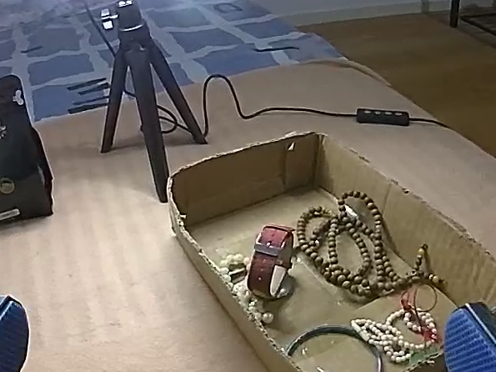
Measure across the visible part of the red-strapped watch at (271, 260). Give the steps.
Physical size: about 5.5 cm
Opposite edges: (265, 299), (278, 225)
Apparent size = sqrt((278 - 265)^2 + (299 - 225)^2) = 75 px
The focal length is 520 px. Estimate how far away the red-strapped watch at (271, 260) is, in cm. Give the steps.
Distance from the camera = focal length * physical size / apparent size = 520 * 5.5 / 75 = 38.1 cm
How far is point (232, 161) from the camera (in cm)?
46.8
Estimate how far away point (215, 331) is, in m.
0.372
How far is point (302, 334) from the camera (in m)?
0.353
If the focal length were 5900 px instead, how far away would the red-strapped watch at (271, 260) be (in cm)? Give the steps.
Distance from the camera = focal length * physical size / apparent size = 5900 * 5.5 / 75 = 432.7 cm
